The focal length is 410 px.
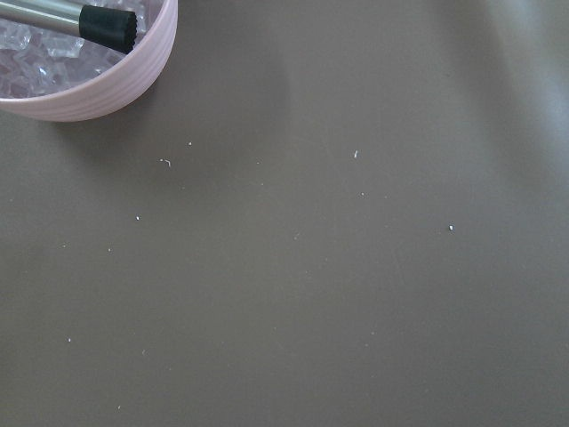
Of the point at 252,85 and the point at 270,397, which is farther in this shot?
the point at 252,85

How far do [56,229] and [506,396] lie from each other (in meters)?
0.384

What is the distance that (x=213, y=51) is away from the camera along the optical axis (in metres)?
0.392

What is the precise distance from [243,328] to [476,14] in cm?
36.2

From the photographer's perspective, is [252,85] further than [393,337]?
Yes

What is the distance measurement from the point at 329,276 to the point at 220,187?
12.0 cm

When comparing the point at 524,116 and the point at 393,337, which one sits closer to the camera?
the point at 393,337

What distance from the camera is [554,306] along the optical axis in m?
0.325

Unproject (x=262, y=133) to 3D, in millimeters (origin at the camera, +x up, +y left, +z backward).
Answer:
(73, 20, -369)

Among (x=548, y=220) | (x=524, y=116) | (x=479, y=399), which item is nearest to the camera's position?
(x=479, y=399)

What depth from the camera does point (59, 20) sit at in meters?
0.321

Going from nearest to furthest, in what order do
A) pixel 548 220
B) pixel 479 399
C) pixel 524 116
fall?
1. pixel 479 399
2. pixel 548 220
3. pixel 524 116

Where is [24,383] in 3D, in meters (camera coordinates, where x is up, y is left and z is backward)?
(-0.131, 0.203, -0.320)

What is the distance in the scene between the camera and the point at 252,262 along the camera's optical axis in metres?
0.340

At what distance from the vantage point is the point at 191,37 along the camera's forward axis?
0.396 m

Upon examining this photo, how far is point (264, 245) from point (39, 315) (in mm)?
190

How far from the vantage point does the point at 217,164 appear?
14.29 inches

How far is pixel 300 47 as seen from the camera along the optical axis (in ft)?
1.281

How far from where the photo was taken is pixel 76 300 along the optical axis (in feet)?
1.102

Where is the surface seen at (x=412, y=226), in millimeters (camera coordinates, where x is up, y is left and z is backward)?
(-9, -106, -344)

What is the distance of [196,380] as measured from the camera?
0.318 m

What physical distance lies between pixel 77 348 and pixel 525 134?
416 mm

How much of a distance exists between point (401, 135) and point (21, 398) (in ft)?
1.233
